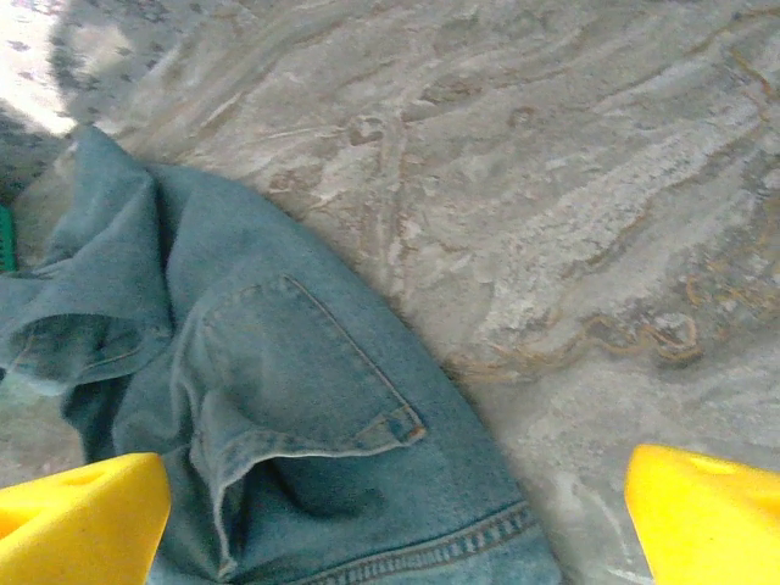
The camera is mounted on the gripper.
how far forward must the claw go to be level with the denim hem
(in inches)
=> Approximately 2.7 inches
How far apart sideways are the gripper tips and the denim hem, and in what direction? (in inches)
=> 1.6 inches to the right
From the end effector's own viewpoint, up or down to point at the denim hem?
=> Down
